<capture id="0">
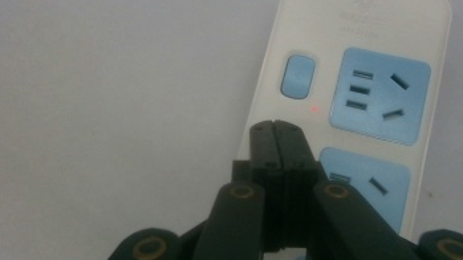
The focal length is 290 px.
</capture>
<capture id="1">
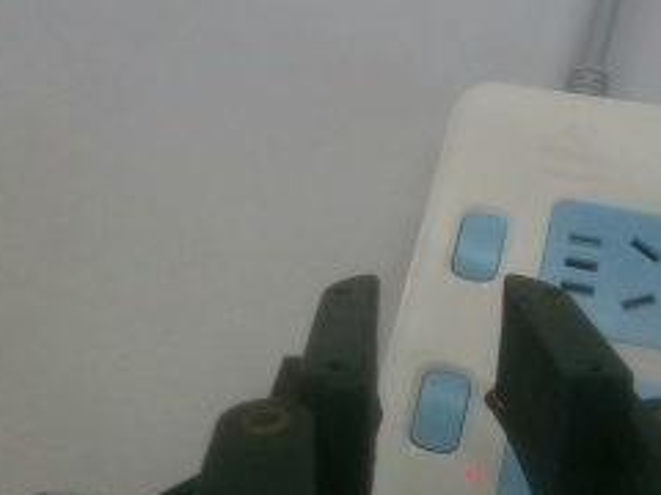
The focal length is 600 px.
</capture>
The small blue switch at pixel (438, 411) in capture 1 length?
1.9 centimetres

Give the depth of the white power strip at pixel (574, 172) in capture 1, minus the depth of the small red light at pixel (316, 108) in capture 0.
3.9 centimetres

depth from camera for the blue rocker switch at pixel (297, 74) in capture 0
12.0 centimetres

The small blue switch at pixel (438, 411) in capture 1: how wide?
1.1 centimetres

